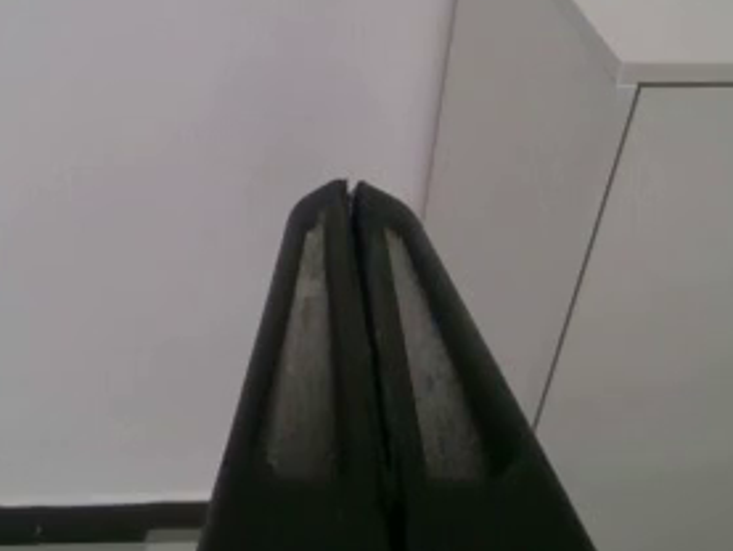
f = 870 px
The distance from the camera to the point at (474, 226) comes out to 61.3 centimetres.
For the point at (631, 112) versus the point at (620, 411), the deeper object is the point at (620, 411).
The point at (218, 200) and the point at (474, 226) sit about 24.4 centimetres from each other.
Looking through the camera, the point at (19, 343) is about 82.6 centimetres away.
Seen from the camera, the point at (218, 200) lies at a depth of 74.3 centimetres.
From the camera's viewpoint, the farther of the point at (117, 250) and the point at (276, 43) is the point at (117, 250).
Taking depth into account, the point at (631, 112) and the point at (276, 43) are 34.2 centimetres apart.
